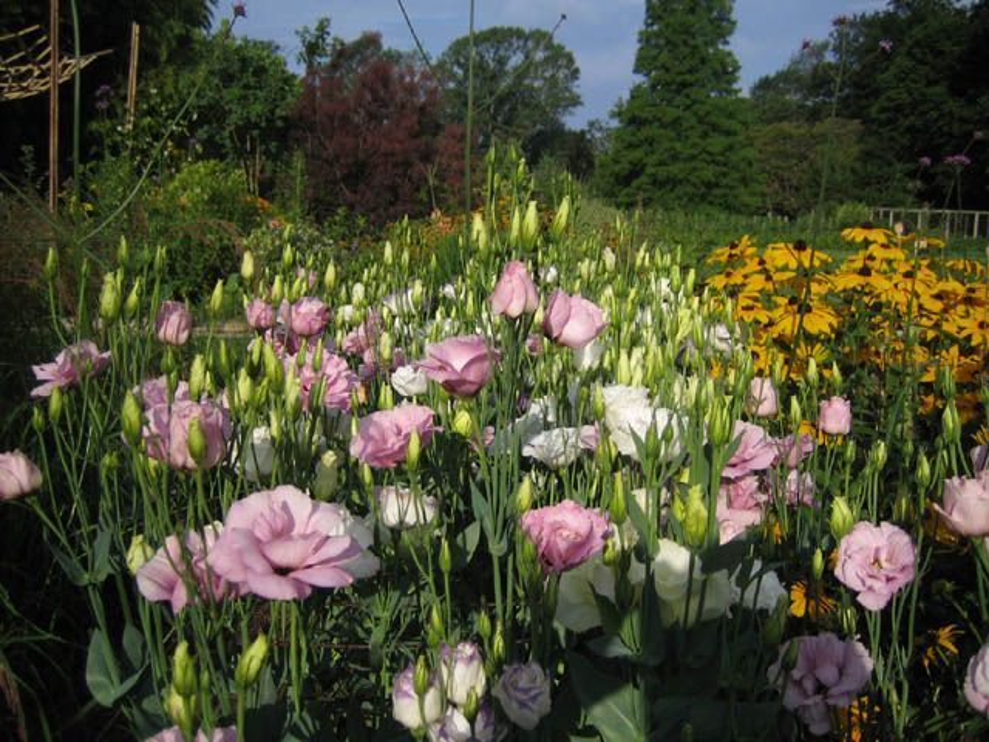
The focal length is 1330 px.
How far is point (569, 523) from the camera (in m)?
0.70
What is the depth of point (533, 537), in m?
0.71
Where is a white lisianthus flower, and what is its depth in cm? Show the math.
Location: (688, 586)
Endpoints: (657, 554), (716, 617)
Size in pixels = sqrt((716 - 657)**2 + (617 - 554)**2) = 86 px
Real size ~ 4.7 cm
Depth = focal length * real size / size in pixels = 1330 * 4.7 / 86 = 72.7 cm
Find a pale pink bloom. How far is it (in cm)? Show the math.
Location: (291, 546)
Endpoints: (217, 543), (376, 557)
Size in pixels = sqrt((376 - 217)**2 + (557 - 543)**2) = 160 px
Real size ~ 7.6 cm
Depth = focal length * real size / size in pixels = 1330 * 7.6 / 160 = 63.2 cm
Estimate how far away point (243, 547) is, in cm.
62.1
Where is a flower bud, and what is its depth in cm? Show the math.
Location: (696, 517)
Endpoints: (696, 484), (696, 547)
Size in pixels = 547 - 484 = 63 px
Real size ~ 3.1 cm
Depth = focal length * real size / size in pixels = 1330 * 3.1 / 63 = 65.4 cm
